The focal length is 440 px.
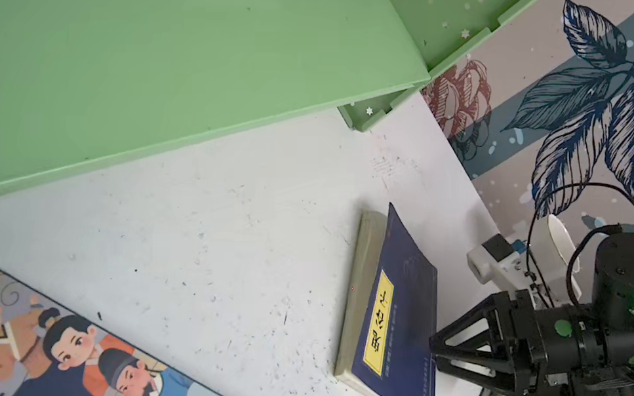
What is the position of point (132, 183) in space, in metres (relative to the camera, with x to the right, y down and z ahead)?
(-0.135, -0.010, 0.346)

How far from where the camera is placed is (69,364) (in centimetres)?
24.9

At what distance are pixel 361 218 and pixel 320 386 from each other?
0.190 m

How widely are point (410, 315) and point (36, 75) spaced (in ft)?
1.280

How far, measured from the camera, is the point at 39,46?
203mm

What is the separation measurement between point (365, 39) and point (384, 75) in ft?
0.123

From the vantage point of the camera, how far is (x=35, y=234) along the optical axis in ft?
0.956

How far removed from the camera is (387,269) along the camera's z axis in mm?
453

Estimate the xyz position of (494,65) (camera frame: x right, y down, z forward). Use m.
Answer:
(0.315, -0.217, 0.746)

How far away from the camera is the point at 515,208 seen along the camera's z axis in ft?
2.588

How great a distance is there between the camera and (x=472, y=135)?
2.638 ft

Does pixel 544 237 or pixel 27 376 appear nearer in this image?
pixel 27 376

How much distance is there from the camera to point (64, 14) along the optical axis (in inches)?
8.59

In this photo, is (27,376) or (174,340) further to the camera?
(174,340)

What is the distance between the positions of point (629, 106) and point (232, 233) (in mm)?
626

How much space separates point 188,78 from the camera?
252mm

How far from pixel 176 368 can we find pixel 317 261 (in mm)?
163

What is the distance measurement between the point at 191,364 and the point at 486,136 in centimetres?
65.2

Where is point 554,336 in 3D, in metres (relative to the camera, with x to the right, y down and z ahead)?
(0.221, 0.120, 0.394)

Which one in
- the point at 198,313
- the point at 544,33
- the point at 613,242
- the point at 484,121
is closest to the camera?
the point at 198,313

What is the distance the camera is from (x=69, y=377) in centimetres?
24.7

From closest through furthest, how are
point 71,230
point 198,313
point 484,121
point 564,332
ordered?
point 71,230, point 198,313, point 564,332, point 484,121
